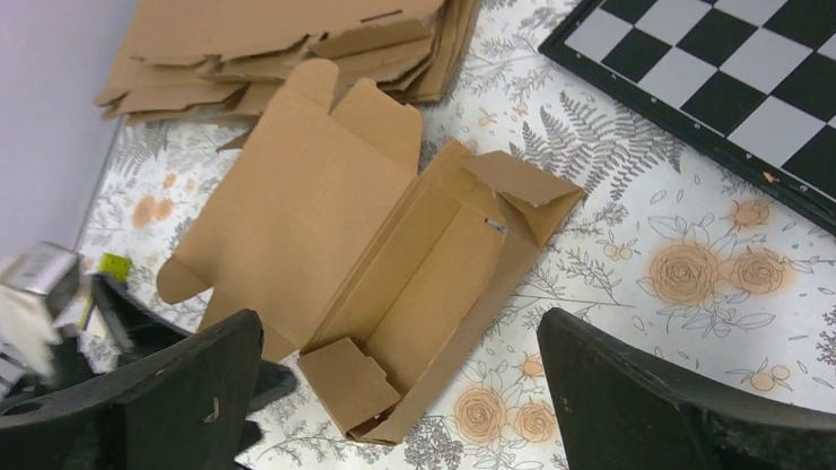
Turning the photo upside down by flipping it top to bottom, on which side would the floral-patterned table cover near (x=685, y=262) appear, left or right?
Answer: right
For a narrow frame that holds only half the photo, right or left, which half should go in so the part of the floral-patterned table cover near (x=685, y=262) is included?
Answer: right
